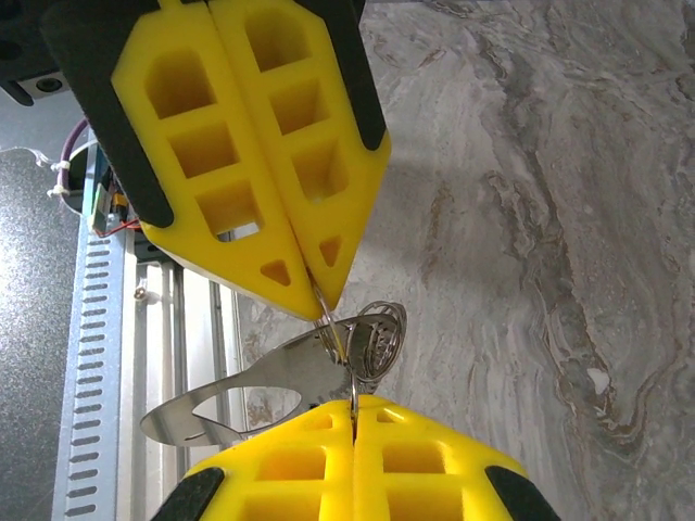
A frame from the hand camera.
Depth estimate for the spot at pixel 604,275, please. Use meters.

0.404

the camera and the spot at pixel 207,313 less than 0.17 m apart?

No

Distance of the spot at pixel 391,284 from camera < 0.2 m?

No

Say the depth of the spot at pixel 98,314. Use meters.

0.342

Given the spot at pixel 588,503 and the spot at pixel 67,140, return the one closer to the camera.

spot at pixel 588,503

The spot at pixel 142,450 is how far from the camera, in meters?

0.299

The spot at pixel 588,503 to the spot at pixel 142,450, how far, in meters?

0.327

